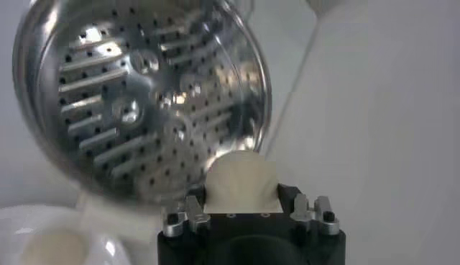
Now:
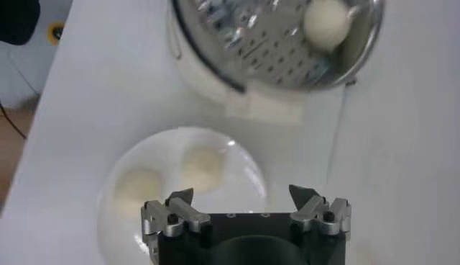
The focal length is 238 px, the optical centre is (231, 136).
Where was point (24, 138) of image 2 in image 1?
out of view
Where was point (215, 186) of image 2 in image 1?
out of view
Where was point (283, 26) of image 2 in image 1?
[170, 123]
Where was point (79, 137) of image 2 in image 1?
out of view
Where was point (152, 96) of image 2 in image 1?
[16, 158]
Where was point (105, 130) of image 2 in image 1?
out of view
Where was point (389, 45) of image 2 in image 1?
[295, 150]
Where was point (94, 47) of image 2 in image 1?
out of view
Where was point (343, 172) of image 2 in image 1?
out of view
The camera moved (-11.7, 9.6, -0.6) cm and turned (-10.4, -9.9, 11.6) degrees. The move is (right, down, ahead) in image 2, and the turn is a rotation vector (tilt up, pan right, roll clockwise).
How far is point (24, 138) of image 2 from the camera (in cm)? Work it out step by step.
In image 1: out of view, so can't triangulate
Estimated depth ~ 96.0 cm
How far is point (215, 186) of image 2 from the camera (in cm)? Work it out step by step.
In image 1: out of view, so can't triangulate
Estimated depth ~ 46.4 cm
